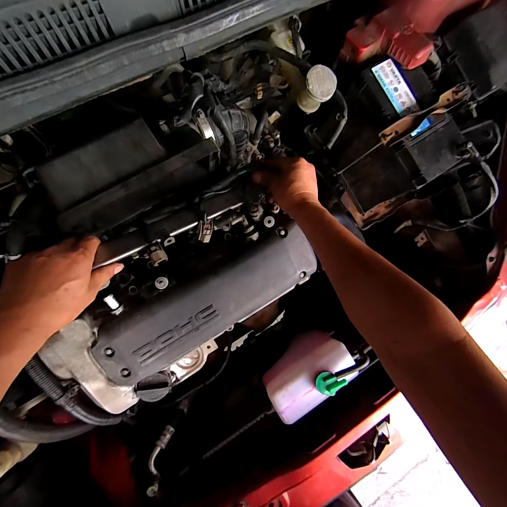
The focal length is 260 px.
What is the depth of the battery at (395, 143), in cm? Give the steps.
Edges: (397, 64), (362, 214)
Real size ≈ 32.5 cm
Apparent size = √((397 − 362)² + (214 − 64)²) = 154 px
Distance = focal length × real size ÷ apparent size = 260 × 32.5 ÷ 154 = 54.9 cm
